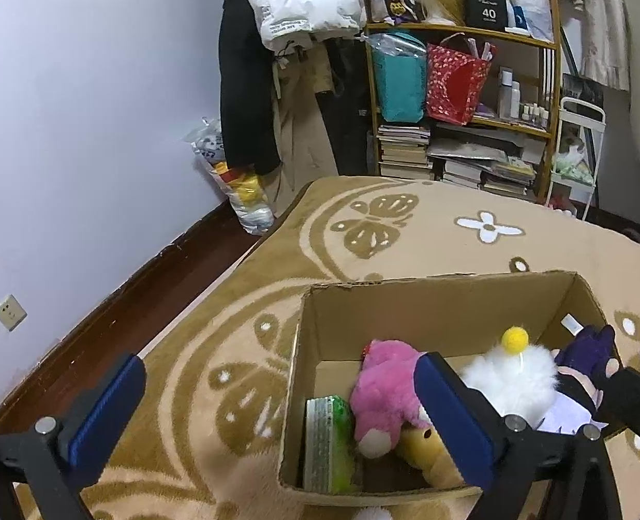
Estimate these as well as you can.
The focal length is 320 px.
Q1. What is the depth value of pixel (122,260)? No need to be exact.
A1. 95 centimeters.

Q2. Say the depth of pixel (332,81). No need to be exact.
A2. 105 centimeters.

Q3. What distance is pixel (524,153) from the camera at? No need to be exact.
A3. 98 centimeters.

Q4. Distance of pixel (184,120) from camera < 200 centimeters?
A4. Yep.

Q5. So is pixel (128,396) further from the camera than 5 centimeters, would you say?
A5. Yep.

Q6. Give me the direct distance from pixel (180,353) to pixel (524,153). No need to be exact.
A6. 125 centimeters.

